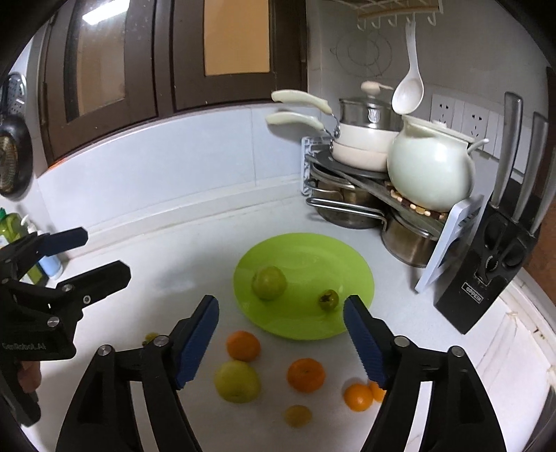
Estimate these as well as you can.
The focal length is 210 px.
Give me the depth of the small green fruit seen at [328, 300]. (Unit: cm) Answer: 27.5 cm
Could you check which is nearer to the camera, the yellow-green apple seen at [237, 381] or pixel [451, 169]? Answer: the yellow-green apple seen at [237, 381]
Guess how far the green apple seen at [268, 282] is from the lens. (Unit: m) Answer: 0.285 m
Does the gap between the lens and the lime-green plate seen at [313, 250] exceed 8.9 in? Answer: yes
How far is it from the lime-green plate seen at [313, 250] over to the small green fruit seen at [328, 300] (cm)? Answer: 13.0 cm
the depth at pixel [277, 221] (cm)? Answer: 48.7 cm
